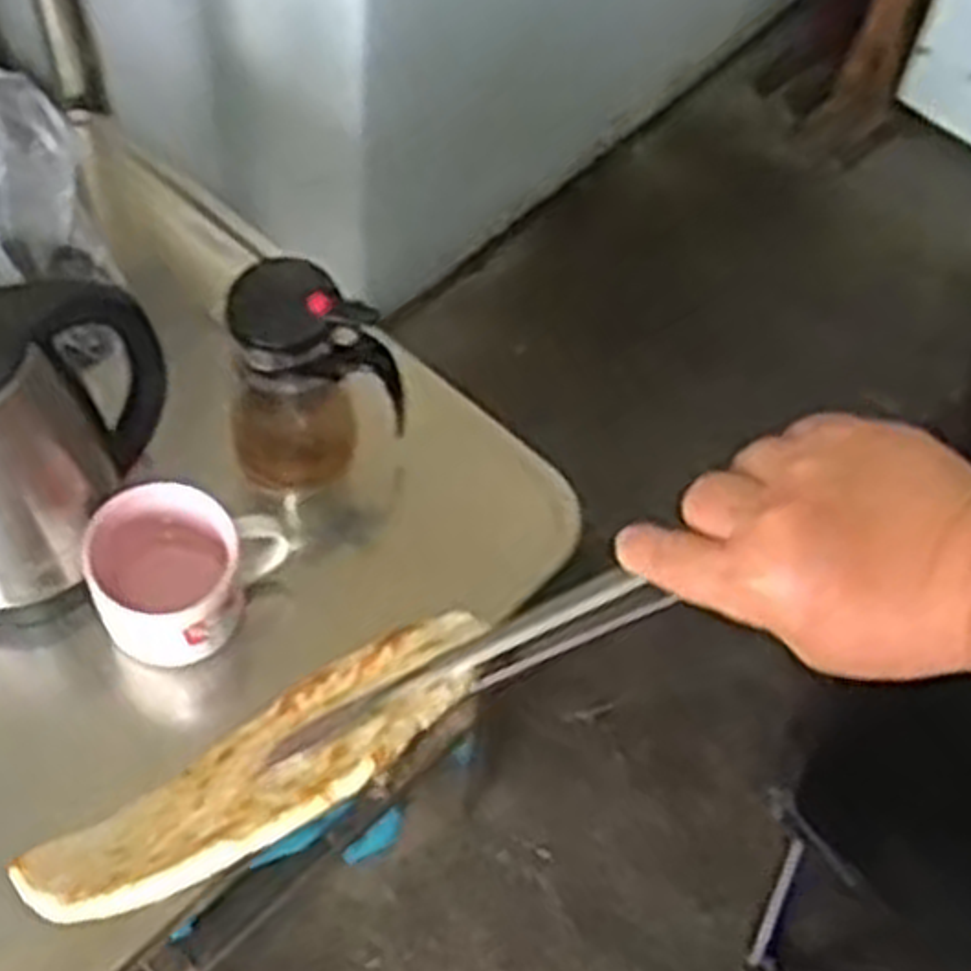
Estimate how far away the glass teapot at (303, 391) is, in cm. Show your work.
Opposite edges: (301, 256), (301, 496)
Actual span ≈ 16.3 cm
Apparent span = 496 − 256 = 240 px
Focal length ≈ 1410 px
Depth = focal length × actual span / apparent span = 1410 × 16.3 / 240 = 95.8 cm
